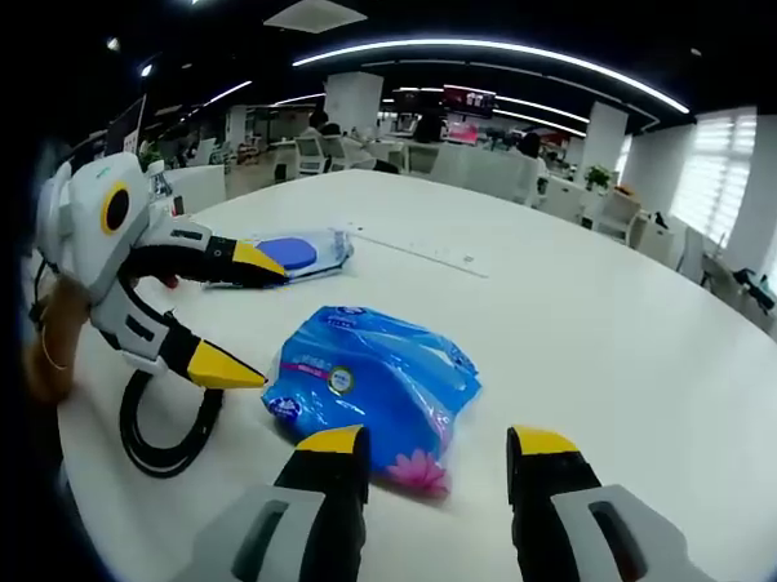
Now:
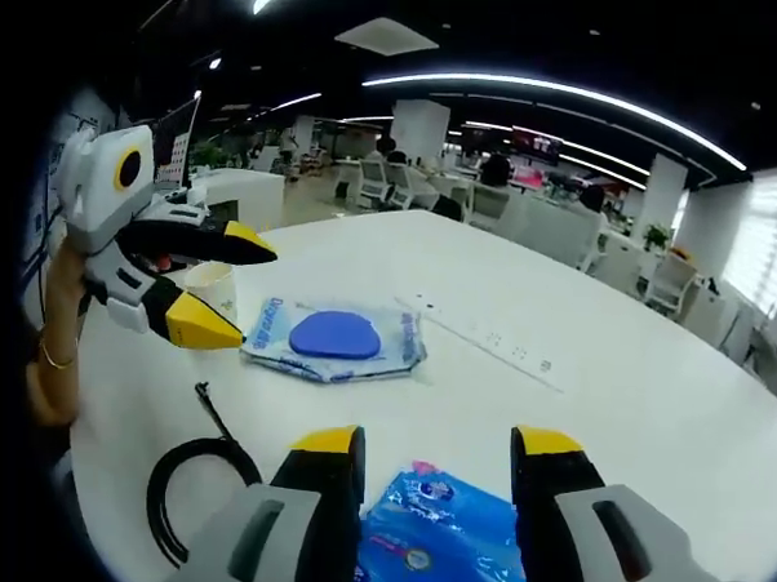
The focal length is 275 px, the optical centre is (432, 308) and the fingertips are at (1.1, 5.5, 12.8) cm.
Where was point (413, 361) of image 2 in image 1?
[343, 259]
